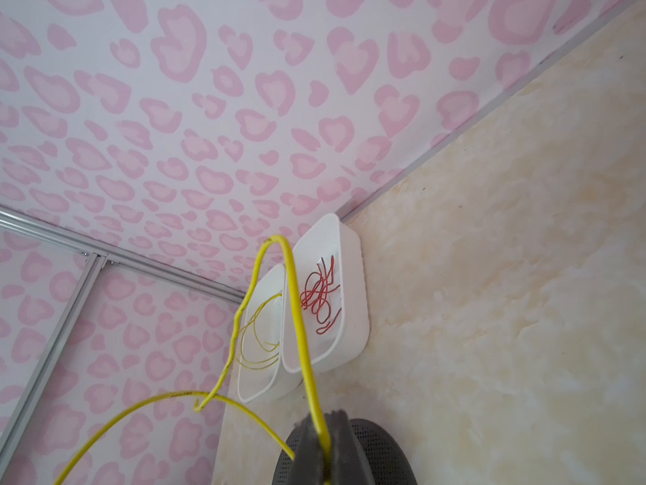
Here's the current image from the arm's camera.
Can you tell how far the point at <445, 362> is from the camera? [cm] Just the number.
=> 34.1
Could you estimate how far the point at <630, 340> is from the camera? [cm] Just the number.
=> 22.9
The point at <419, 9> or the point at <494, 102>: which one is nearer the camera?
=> point at <419, 9>
